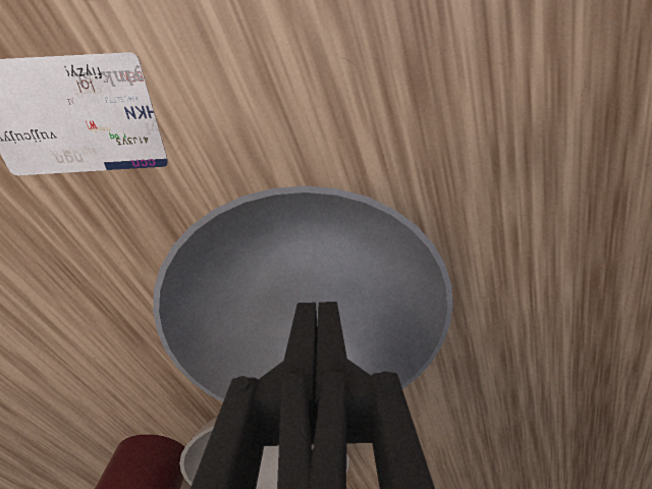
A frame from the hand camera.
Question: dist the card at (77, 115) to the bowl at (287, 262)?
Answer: 135 mm

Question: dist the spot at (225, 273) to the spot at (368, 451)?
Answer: 250 mm

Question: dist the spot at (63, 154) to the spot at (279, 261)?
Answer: 131 mm

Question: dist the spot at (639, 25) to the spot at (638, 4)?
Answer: 10 mm

